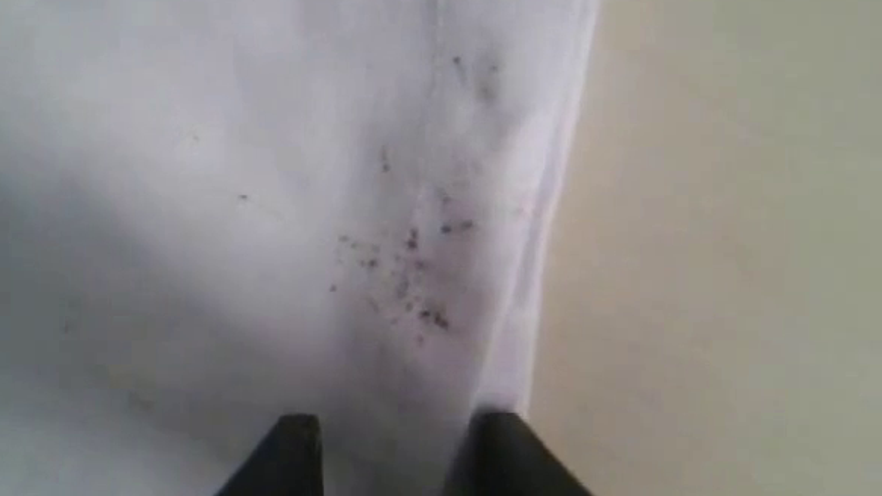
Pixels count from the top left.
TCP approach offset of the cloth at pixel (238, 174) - 2.5 cm
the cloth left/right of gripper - left
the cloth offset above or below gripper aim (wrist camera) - 4.3 cm up
